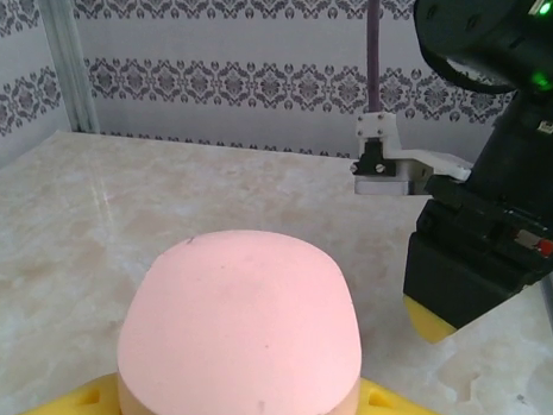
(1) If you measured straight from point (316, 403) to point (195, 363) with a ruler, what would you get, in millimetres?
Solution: 18 millimetres
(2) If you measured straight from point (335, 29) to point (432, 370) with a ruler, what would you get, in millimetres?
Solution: 482 millimetres
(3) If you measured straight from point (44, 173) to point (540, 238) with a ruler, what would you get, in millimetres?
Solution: 630 millimetres
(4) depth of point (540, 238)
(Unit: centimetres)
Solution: 23.4 centimetres
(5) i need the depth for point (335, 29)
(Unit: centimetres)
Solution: 67.0 centimetres
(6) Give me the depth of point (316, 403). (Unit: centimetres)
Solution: 6.2 centimetres
